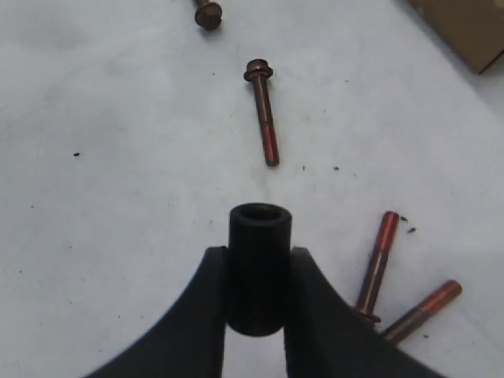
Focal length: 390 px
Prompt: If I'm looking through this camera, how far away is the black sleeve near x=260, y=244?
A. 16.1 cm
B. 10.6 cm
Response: B

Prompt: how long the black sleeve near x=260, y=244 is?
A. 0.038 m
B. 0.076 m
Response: A

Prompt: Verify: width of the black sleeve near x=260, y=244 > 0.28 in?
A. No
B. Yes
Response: B

